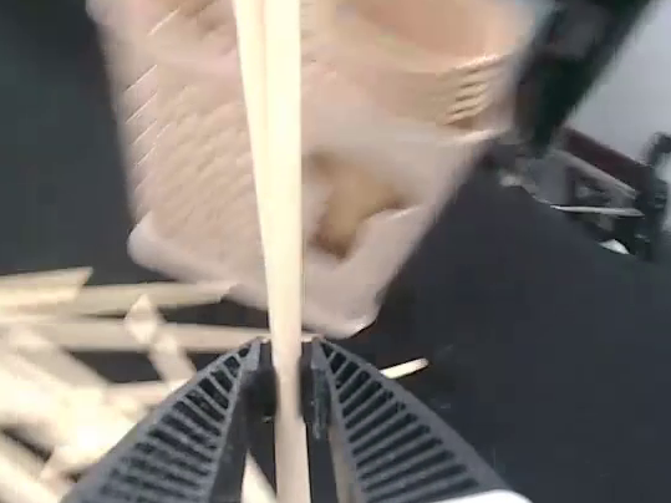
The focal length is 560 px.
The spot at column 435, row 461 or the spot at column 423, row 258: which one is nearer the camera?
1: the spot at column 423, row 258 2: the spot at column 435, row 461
2
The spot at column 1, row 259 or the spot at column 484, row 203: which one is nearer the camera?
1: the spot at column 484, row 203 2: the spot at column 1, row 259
2
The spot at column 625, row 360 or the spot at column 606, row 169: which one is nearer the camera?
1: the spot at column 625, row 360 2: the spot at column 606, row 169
1
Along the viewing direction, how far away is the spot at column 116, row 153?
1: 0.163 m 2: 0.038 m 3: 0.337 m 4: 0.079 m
3
